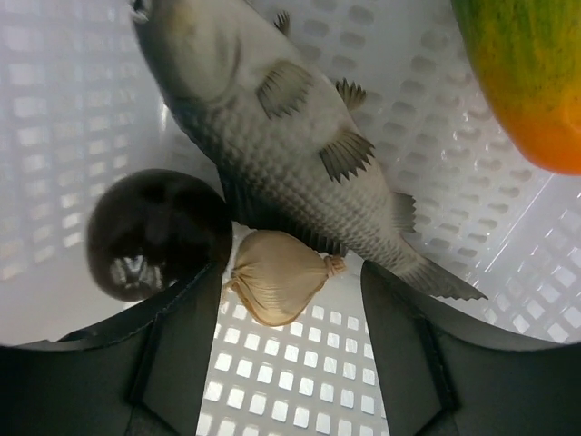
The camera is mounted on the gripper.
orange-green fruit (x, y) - (531,74)
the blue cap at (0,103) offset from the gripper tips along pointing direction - Not found
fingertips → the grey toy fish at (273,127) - 5.8 cm
